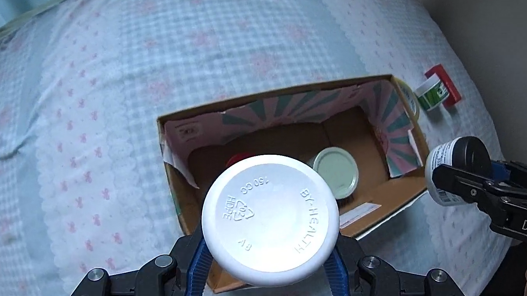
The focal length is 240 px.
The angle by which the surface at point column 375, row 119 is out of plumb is 1 deg.
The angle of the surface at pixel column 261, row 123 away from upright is 4 deg.
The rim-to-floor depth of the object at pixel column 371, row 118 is 94 mm.
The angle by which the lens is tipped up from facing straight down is 20 deg.
